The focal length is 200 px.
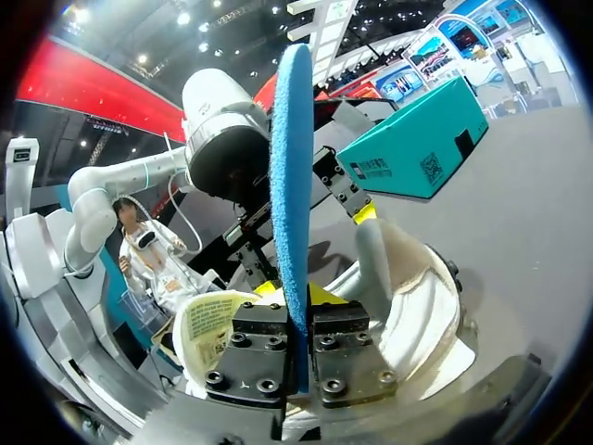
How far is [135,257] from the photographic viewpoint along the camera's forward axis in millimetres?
960

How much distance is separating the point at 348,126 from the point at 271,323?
86.3cm

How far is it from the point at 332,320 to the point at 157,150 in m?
6.936

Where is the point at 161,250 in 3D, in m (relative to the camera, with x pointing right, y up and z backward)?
(-0.960, -0.256, -1.094)

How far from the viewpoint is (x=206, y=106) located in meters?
0.192

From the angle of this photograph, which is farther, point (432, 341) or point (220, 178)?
point (220, 178)

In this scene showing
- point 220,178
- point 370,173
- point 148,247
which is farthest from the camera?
point 148,247

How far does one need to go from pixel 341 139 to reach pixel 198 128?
8.531 ft

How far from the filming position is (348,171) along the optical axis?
0.597 m

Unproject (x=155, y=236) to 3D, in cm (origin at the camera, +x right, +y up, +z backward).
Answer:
(-102.3, -16.3, -110.0)

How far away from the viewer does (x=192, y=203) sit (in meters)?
2.472

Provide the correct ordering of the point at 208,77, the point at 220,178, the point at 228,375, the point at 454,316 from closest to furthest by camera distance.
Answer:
1. the point at 228,375
2. the point at 454,316
3. the point at 220,178
4. the point at 208,77

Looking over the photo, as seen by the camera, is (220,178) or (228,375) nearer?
(228,375)

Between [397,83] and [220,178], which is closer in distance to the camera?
[220,178]

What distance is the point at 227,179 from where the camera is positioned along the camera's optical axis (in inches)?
5.89

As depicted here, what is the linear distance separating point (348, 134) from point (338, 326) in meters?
2.721

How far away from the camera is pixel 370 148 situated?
1.203 feet

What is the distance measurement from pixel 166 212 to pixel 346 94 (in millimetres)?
6431

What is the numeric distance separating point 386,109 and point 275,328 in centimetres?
314.3

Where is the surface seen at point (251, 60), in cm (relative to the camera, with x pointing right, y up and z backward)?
(-151.8, 470.3, -456.9)

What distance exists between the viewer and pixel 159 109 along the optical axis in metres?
4.003

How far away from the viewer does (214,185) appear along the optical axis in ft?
0.483

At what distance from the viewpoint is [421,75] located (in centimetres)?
448.5
